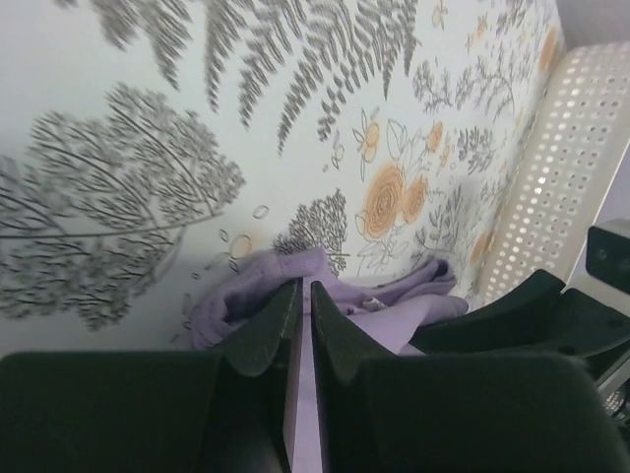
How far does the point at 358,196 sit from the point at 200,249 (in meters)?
0.09

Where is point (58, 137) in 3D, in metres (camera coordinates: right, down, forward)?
(-0.050, -0.021, 0.077)

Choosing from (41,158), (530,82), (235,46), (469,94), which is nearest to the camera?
(41,158)

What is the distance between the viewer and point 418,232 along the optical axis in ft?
0.84

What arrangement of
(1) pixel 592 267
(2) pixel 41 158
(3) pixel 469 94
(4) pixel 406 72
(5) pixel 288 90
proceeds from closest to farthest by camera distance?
(2) pixel 41 158 → (5) pixel 288 90 → (4) pixel 406 72 → (3) pixel 469 94 → (1) pixel 592 267

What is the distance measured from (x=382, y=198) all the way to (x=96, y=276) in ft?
0.46

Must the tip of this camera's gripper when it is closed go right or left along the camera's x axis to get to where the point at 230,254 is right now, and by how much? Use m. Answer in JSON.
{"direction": "left", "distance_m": 0.024}

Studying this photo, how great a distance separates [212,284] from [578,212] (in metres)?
0.39

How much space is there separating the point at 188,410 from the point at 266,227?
0.337ft

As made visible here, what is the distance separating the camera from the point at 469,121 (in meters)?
0.26

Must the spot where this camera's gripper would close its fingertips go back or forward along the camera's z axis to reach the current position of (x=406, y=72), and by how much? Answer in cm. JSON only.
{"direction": "forward", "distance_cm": 2.5}

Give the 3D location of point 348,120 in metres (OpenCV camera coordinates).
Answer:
(0.016, -0.047, 0.152)

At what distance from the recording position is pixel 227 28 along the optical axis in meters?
0.10

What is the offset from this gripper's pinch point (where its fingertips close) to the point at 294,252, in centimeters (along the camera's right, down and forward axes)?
(-0.4, -1.3, 0.5)

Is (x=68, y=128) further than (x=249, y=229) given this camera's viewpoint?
No

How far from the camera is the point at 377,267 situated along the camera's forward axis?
22.4cm

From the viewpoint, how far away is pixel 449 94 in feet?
0.72

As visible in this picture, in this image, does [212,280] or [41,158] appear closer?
[41,158]

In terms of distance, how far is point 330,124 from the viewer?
144mm

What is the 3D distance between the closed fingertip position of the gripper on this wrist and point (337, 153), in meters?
0.05

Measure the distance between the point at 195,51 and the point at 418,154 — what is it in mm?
150

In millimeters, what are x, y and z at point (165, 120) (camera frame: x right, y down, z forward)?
(-35, -29, 94)

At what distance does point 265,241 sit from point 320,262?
0.099ft

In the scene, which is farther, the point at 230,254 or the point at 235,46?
the point at 230,254

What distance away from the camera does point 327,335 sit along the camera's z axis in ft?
0.29

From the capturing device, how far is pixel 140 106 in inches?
3.46

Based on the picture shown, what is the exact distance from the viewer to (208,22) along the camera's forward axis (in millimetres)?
93
